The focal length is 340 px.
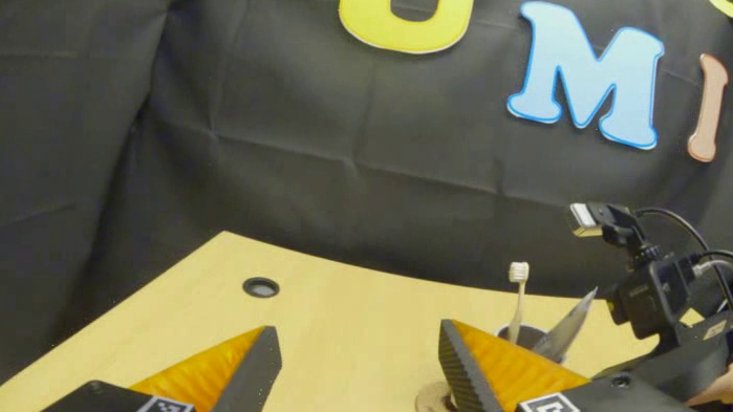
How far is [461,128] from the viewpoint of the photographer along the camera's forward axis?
28.88 inches

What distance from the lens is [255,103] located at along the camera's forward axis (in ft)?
2.509

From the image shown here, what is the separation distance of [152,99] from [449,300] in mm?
978

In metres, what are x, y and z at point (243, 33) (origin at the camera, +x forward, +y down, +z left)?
(0.715, -0.501, 0.316)

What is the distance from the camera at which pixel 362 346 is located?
463 millimetres

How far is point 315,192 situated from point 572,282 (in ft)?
2.495

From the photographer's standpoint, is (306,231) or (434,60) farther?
(306,231)

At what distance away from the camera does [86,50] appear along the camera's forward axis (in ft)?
1.745

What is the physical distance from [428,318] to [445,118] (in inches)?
19.24

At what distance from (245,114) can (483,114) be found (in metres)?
0.582

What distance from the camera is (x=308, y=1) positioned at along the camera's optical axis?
680 mm

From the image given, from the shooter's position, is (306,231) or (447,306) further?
(306,231)

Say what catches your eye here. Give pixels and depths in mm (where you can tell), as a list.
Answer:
- toothbrush (518, 290)
- round cork coaster (432, 410): 341 mm
- light wooden desktop (329, 325): 498 mm

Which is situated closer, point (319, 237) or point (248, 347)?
point (248, 347)

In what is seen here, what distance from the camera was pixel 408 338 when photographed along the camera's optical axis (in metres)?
0.501

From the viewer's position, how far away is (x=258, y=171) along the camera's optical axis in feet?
2.666

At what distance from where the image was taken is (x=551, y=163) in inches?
28.61

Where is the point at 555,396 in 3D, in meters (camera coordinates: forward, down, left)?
(0.072, 0.065, -0.056)
